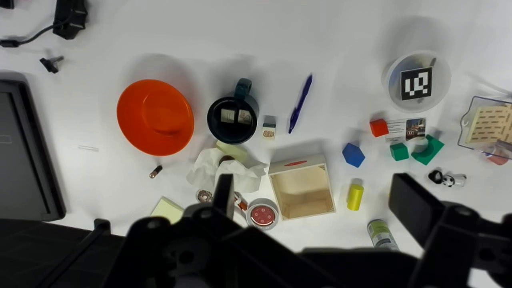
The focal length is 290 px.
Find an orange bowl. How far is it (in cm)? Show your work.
Pixel: (155, 117)
Opposite edges: (126, 88), (184, 146)
Apparent size = sqrt((184 - 126)^2 + (146 - 88)^2) = 82 px
True size: about 18.3 cm
Distance from the camera = focal length * true size / apparent size = 290 * 18.3 / 82 = 64.7 cm
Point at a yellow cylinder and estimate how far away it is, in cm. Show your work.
Pixel: (355, 197)
Opposite edges: (351, 210), (358, 184)
Apparent size = sqrt((358 - 351)^2 + (210 - 184)^2) = 27 px
True size: about 6.7 cm
Distance from the camera = focal length * true size / apparent size = 290 * 6.7 / 27 = 72.0 cm
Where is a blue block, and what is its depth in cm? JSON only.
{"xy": [353, 155], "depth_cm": 63.8}
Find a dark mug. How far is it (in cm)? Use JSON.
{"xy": [233, 120], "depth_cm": 64.8}
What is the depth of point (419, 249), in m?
0.774
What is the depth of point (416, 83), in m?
0.550
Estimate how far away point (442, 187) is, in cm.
70.4
